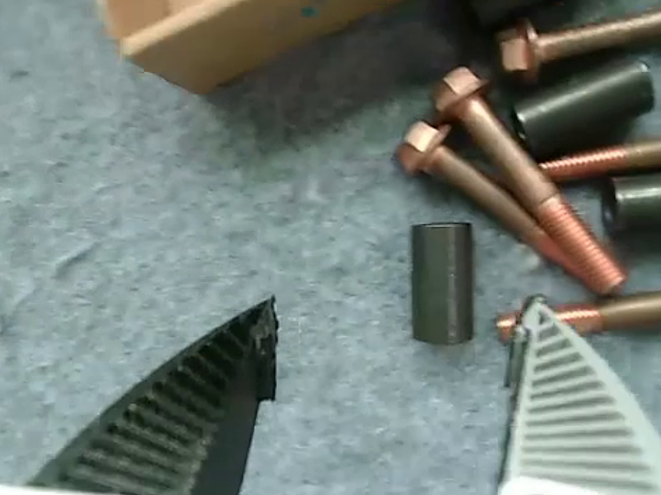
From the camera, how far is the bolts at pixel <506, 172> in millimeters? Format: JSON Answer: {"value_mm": 180}
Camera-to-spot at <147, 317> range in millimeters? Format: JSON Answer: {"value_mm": 210}
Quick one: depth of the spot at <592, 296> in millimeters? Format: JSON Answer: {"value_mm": 187}
